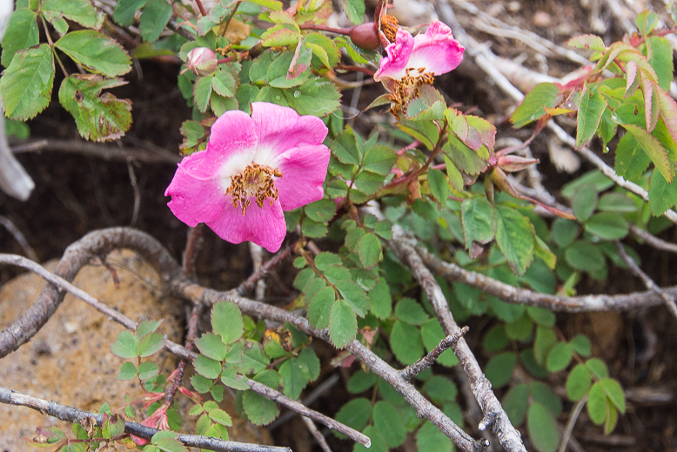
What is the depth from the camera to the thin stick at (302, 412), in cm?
51.1
